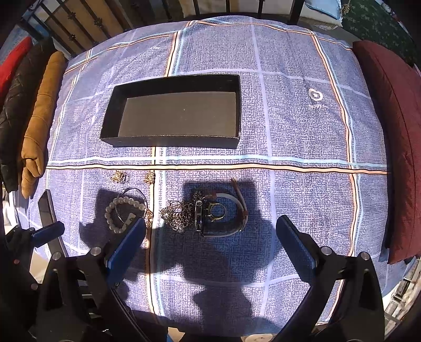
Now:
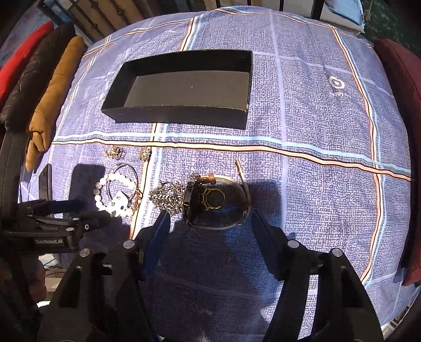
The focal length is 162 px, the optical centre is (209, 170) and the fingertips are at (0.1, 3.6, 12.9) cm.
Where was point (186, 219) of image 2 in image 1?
[198, 231]
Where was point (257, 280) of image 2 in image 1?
[260, 270]
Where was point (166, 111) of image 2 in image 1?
[166, 139]
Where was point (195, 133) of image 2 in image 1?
[193, 155]
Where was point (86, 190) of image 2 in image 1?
[95, 214]
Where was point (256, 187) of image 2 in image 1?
[250, 199]
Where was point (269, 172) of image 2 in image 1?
[260, 186]
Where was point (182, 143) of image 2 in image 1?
[182, 165]
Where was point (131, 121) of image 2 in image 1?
[130, 146]
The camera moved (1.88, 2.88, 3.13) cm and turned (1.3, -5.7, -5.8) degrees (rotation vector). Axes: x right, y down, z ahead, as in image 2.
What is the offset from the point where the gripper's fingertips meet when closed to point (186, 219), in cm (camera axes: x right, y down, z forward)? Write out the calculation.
Match in image 1: (198, 231)
Lens distortion: small
Without the rotation = (198, 231) rotated by (-1.3, 5.7, 5.8) degrees = (208, 234)
Shift in x = 208 - 186 = 22 px
Pixels from centre = 208 - 209 = -1 px
Depth = (focal length * move right - pixels from centre * move ahead) / shift = (162 * 1.88 - (-1) * 3.13) / 22 = (304.56 - (-3.13)) / 22 = 307.69 / 22 = 14.0 cm
Right of the camera: about -2.0 cm
Down from the camera: about 4.5 cm
Offset = (right, down, depth) - fingertips = (-2.0, 4.5, 14.0) - (0.1, 3.6, 12.9) = (-2.1, 0.9, 1.1) cm
Between the fingers? maybe
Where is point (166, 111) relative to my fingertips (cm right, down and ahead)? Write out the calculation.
Match in image 1: (166, 139)
Lens distortion: too large to triangulate
Estimated depth: about 17.2 cm
Right of the camera: about -4.9 cm
Down from the camera: about -6.7 cm
Offset = (right, down, depth) - fingertips = (-4.9, -6.7, 17.2) - (0.1, 3.6, 12.9) = (-5.0, -10.3, 4.3) cm
Between the fingers? no
